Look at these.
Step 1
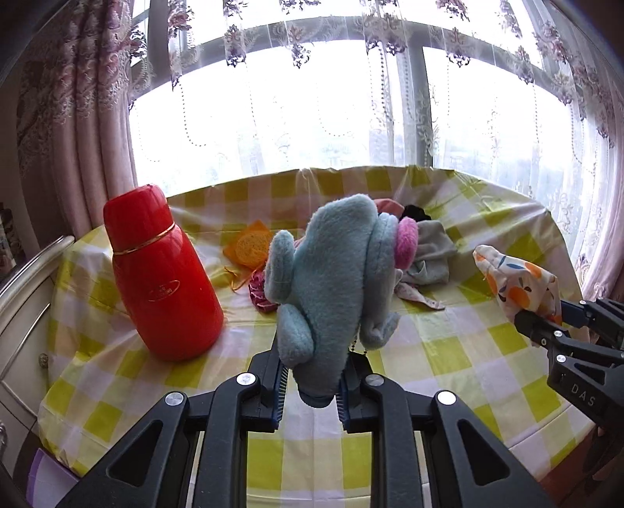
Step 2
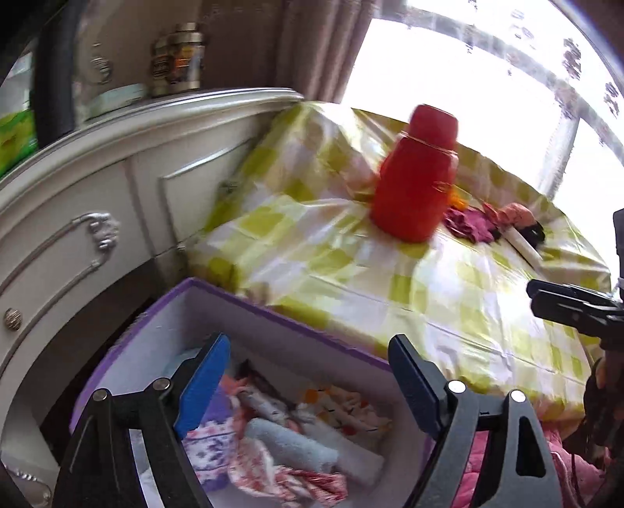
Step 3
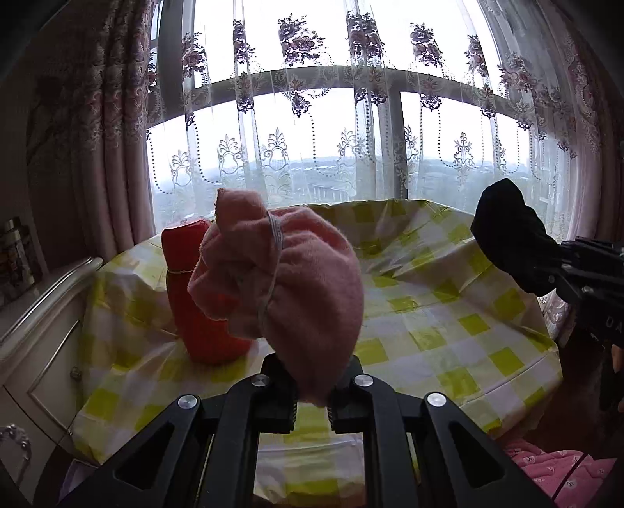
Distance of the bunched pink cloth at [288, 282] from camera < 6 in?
Yes.
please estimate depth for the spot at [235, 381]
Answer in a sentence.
From where the picture was taken, the spot at [235, 381] is about 12.9 in away.
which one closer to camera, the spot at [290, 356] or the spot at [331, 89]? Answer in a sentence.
Of the spot at [290, 356] and the spot at [331, 89], the shallower in depth is the spot at [290, 356].
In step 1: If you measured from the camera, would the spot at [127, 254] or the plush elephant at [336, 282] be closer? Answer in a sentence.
Of the spot at [127, 254] and the plush elephant at [336, 282], the lower depth value goes to the plush elephant at [336, 282].
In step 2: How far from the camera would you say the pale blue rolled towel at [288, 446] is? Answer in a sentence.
The pale blue rolled towel at [288, 446] appears at a camera distance of 7.7 in.
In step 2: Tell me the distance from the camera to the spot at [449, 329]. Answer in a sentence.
The depth of the spot at [449, 329] is 10.2 in.
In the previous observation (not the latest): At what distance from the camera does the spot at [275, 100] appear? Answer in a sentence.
The estimated depth of the spot at [275, 100] from the camera is 13.3 in.
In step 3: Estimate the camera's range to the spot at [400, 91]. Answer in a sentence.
The picture puts the spot at [400, 91] at a depth of 22.9 in.
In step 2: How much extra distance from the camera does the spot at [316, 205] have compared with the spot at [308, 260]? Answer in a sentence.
Relative to the spot at [308, 260], the spot at [316, 205] is further back by 2.9 in.
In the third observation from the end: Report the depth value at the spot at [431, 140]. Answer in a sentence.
From where the picture was taken, the spot at [431, 140] is about 21.0 in away.
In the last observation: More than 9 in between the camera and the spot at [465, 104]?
Yes.
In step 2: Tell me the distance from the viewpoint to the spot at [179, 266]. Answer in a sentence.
The distance from the camera to the spot at [179, 266] comes out to 13.1 in.
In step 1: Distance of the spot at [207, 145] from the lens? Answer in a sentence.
Measured from the camera, the spot at [207, 145] is 20.3 in away.
